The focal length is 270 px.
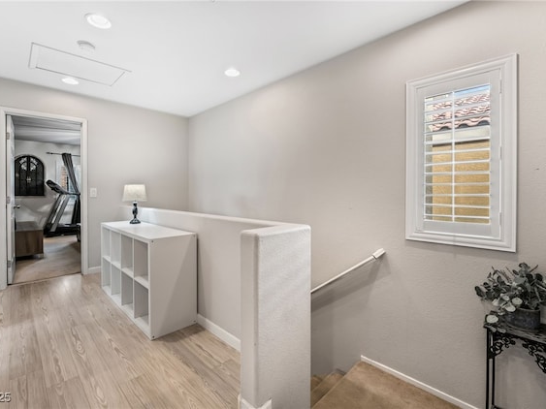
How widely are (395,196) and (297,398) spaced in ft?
5.02

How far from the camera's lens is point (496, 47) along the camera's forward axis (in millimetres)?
1672

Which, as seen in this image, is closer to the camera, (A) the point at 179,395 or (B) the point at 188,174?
(A) the point at 179,395

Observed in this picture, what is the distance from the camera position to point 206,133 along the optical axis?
4287 millimetres

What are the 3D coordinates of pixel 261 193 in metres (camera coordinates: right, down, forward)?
(-0.15, -0.14, 3.30)

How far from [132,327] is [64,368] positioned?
60cm

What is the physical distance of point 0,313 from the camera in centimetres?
254

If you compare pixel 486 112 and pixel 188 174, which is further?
pixel 188 174

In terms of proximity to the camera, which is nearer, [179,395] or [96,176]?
[179,395]

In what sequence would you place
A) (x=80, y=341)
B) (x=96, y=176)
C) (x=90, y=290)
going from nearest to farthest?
(x=80, y=341), (x=90, y=290), (x=96, y=176)

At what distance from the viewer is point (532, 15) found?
1.56m

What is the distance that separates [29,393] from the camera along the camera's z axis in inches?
62.5

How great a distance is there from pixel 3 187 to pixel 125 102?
1835mm

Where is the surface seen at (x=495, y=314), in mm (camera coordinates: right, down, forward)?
(1225, 608, 1527)

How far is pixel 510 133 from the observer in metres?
1.61

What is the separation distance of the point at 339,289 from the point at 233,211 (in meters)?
1.90

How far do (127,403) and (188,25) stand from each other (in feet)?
8.62

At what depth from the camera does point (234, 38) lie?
2.26 metres

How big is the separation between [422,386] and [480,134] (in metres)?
1.73

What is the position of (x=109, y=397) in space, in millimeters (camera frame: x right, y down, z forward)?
(-979, 1152, 1589)

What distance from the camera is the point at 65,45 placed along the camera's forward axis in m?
2.38

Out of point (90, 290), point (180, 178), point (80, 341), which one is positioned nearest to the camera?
point (80, 341)

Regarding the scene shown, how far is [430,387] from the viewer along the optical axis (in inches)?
74.2
